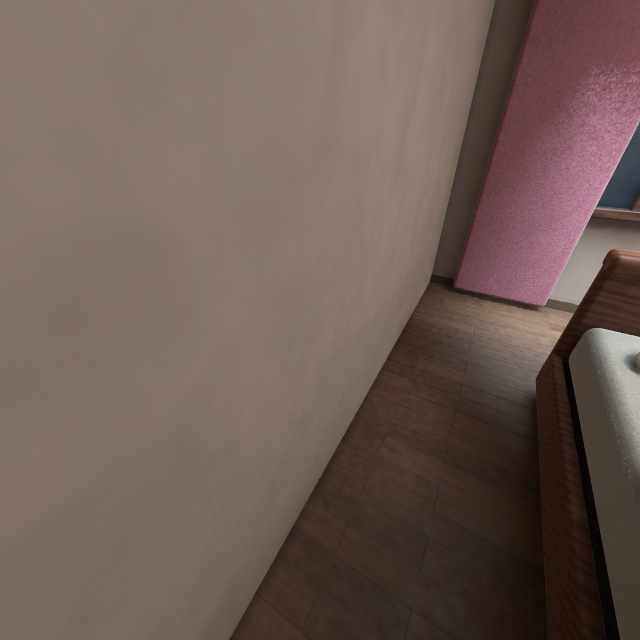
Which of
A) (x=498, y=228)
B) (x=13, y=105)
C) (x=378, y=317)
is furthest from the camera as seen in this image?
(x=498, y=228)

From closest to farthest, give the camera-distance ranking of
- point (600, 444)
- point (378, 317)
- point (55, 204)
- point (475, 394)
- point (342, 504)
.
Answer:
1. point (55, 204)
2. point (600, 444)
3. point (342, 504)
4. point (378, 317)
5. point (475, 394)

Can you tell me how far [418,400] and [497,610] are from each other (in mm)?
993

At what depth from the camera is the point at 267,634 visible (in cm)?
104.8

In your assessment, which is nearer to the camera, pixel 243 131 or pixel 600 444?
pixel 243 131

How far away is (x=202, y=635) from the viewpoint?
84.9 cm

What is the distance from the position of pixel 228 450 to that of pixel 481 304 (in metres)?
2.878

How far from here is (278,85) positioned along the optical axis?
0.513 meters

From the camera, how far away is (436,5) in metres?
1.071

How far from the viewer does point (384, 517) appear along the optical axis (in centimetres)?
135.0

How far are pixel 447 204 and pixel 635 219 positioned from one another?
4.381 feet

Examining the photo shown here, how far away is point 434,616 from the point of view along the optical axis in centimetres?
108.1

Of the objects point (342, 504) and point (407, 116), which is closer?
point (407, 116)

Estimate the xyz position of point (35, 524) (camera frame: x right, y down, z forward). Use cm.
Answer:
(-36.3, 26.1, 36.6)

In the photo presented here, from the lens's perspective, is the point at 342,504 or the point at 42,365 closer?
the point at 42,365

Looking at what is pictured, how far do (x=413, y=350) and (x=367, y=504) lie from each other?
1.240 meters

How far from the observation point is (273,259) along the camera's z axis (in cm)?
64.2

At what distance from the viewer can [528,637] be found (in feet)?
3.394

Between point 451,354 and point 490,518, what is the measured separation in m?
1.161

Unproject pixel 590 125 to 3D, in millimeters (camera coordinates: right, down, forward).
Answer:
(1859, -1337, 1975)

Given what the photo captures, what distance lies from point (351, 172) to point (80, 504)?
935mm

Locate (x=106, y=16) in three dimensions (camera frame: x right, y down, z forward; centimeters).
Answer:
(-21.6, -30.7, 29.1)

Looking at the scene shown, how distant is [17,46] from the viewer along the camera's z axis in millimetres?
247
